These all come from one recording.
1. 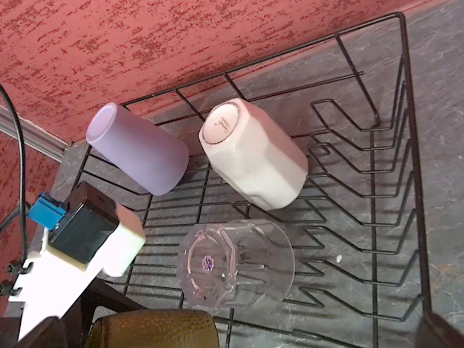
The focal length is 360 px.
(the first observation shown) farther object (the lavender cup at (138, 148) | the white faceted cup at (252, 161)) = lavender cup
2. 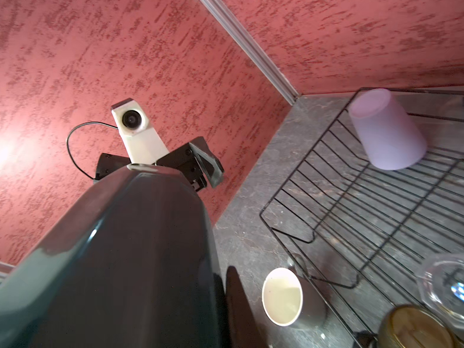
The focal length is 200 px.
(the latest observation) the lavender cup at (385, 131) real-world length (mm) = 147
